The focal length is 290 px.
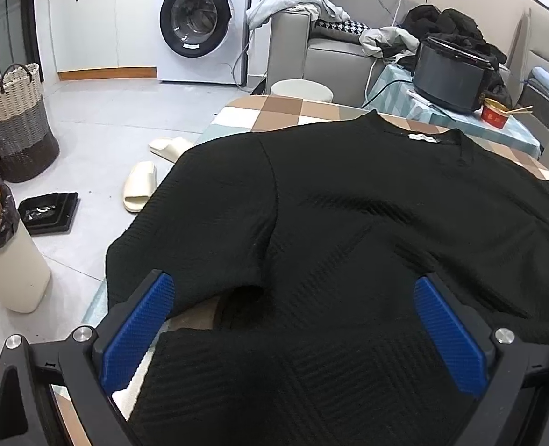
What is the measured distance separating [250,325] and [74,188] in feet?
4.187

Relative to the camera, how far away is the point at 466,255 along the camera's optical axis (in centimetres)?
28.3

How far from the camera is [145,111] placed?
162.8cm

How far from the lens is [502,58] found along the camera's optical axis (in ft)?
4.271

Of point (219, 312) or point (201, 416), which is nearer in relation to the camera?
point (201, 416)

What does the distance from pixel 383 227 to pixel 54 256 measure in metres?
1.099

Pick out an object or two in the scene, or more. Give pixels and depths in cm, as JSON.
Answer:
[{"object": "checkered worktop", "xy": [281, 111], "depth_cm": 54.3}]

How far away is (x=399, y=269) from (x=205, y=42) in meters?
1.915

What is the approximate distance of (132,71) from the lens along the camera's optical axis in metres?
1.976

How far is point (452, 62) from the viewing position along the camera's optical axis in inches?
31.28

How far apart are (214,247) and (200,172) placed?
14.9 cm

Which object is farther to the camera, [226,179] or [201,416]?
[226,179]

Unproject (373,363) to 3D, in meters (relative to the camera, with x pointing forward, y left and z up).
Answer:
(0.197, -0.074, -0.111)

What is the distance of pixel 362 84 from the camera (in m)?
1.496

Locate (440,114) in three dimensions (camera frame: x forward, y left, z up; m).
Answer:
(0.877, -0.604, 0.383)

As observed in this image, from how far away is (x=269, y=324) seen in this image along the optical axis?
0.780ft

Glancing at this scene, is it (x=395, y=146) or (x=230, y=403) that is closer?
(x=230, y=403)

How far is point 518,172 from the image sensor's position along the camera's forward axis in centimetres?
42.6
